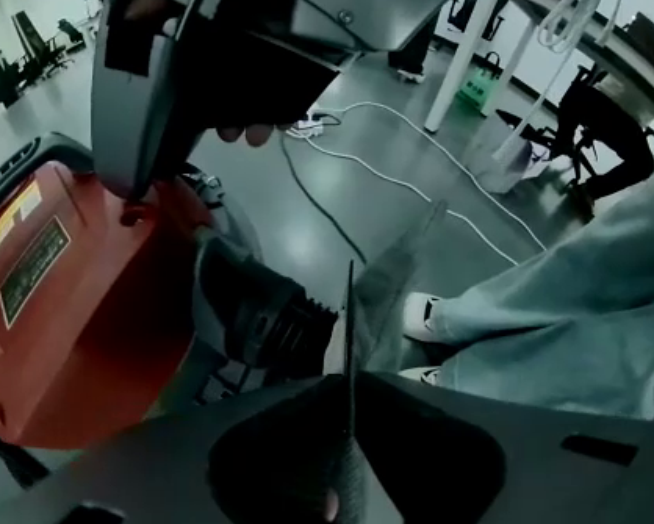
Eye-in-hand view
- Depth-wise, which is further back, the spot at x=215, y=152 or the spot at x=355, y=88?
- The spot at x=355, y=88
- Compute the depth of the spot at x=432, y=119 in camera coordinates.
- Roughly 91.3 cm
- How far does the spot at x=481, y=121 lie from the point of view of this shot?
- Roughly 112.3 cm
